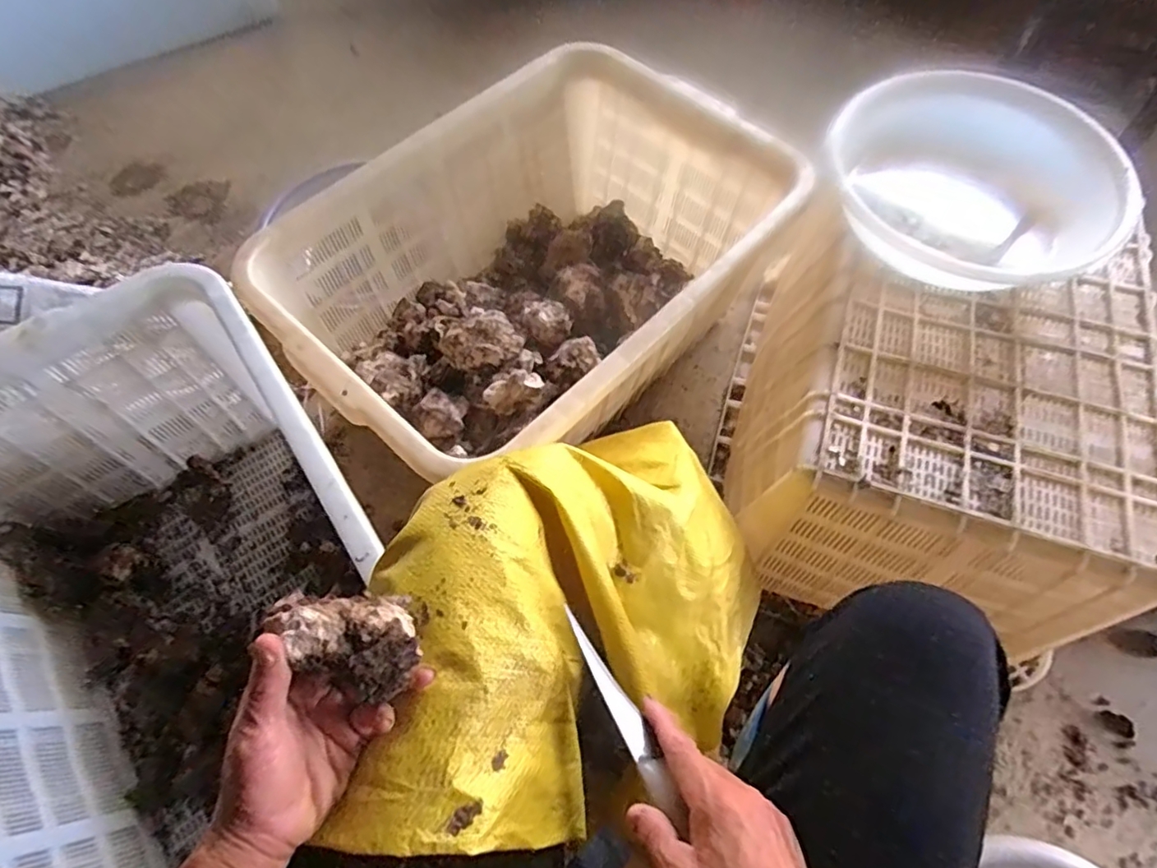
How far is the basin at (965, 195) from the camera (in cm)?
69.1
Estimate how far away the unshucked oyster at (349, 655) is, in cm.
35.2
